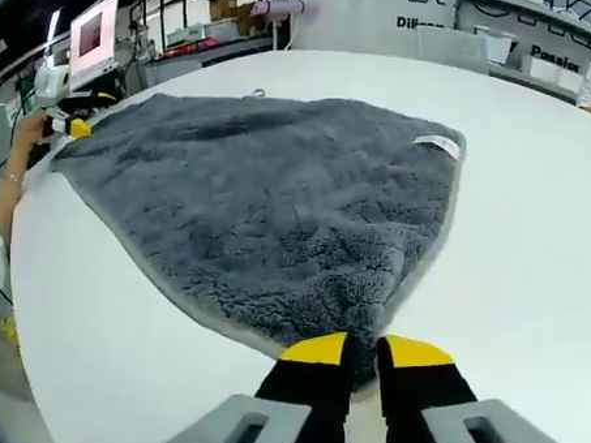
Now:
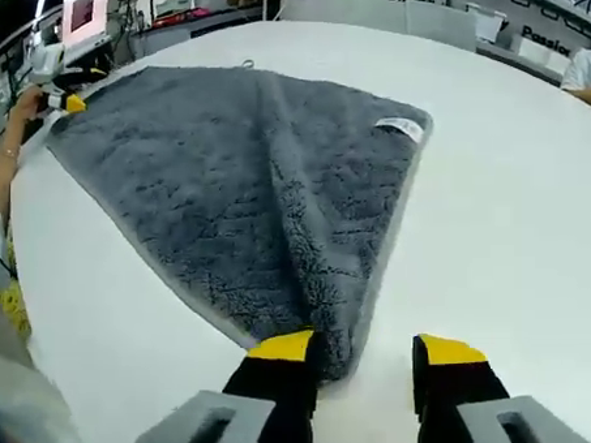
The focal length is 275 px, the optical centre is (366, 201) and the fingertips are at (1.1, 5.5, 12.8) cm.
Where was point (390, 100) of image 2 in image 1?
[421, 120]
